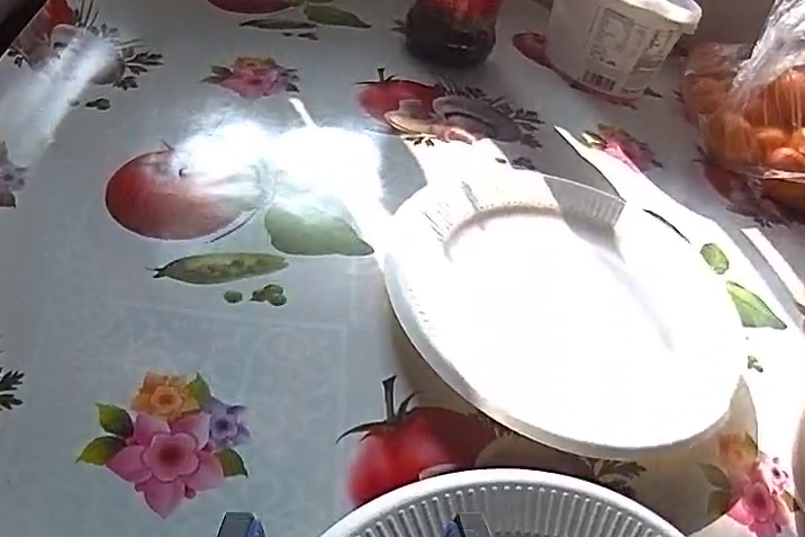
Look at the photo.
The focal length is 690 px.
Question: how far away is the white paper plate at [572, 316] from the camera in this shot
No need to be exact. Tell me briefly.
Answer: Depth: 12 inches.

